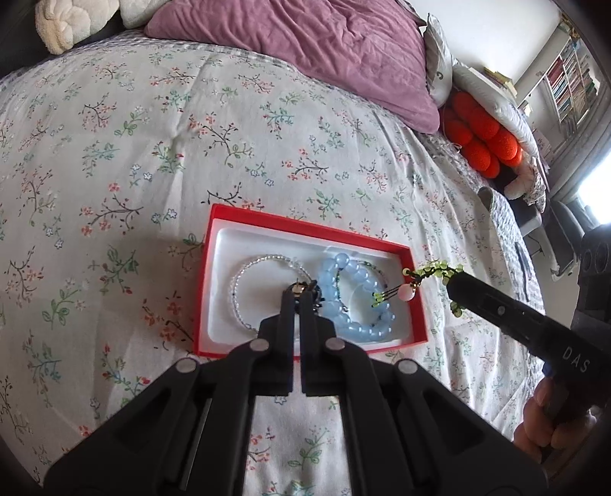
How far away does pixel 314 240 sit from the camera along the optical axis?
179 millimetres

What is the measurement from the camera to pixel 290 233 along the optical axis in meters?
0.172

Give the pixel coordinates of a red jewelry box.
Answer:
[208, 282]

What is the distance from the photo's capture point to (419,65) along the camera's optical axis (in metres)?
0.493

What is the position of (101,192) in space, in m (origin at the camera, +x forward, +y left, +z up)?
(0.150, 0.170, 0.042)

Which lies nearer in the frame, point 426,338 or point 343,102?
point 426,338

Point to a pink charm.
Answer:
(406,293)

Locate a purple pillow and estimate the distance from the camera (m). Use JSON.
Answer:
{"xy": [306, 50], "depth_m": 0.383}

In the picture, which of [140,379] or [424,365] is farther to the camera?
[424,365]

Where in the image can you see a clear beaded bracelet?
(244, 275)

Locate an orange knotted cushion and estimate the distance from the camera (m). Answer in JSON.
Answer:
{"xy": [481, 134], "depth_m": 0.568}

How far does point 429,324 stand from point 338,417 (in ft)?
0.525

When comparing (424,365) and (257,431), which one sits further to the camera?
(424,365)

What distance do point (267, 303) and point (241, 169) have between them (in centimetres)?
14.5

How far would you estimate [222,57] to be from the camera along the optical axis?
0.275 meters

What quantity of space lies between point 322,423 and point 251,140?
0.285 metres

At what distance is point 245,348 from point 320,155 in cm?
26.0

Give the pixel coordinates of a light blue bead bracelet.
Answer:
(359, 328)

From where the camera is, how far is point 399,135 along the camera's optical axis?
39.9 centimetres

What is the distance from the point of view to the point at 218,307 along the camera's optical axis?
133mm

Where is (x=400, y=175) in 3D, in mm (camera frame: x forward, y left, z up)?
(342, -168, 105)

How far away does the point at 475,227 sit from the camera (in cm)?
39.6

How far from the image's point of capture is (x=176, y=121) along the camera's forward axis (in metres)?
0.208
